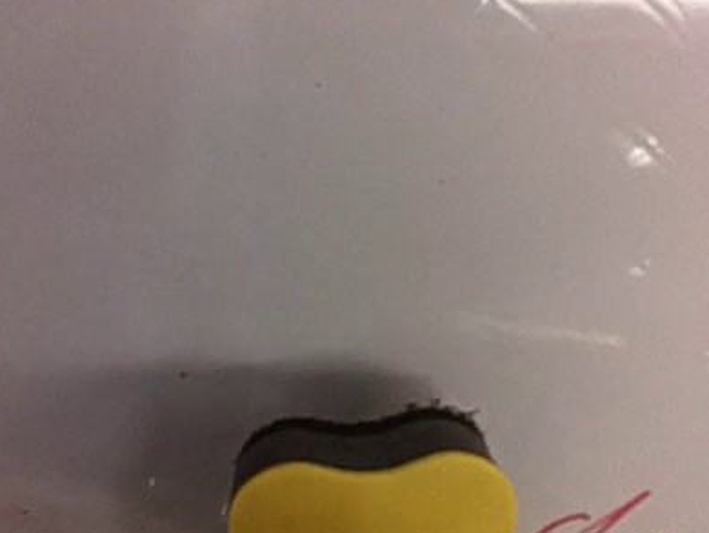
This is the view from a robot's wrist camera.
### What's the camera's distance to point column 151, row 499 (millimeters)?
That's 123 mm.

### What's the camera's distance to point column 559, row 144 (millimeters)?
That's 89 mm.

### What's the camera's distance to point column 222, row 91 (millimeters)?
That's 86 mm.

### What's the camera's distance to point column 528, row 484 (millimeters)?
That's 121 mm.

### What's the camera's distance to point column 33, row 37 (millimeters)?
That's 81 mm.

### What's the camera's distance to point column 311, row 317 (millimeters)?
That's 103 mm.

